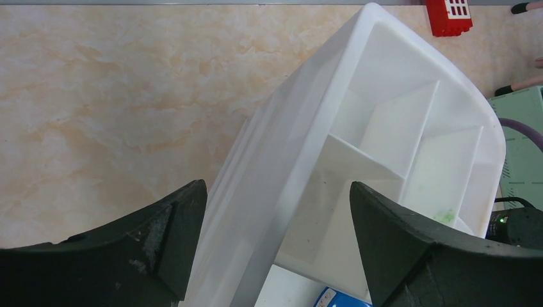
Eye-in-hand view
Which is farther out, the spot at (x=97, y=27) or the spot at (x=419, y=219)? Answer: Farther: the spot at (x=97, y=27)
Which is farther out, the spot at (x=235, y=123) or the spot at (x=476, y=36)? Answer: Farther: the spot at (x=476, y=36)
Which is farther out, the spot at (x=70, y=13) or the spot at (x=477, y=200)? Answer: Farther: the spot at (x=70, y=13)
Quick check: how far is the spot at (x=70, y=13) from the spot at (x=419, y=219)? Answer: That's roughly 424 mm.
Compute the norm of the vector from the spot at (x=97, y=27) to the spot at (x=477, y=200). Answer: Best guess: 436 mm.
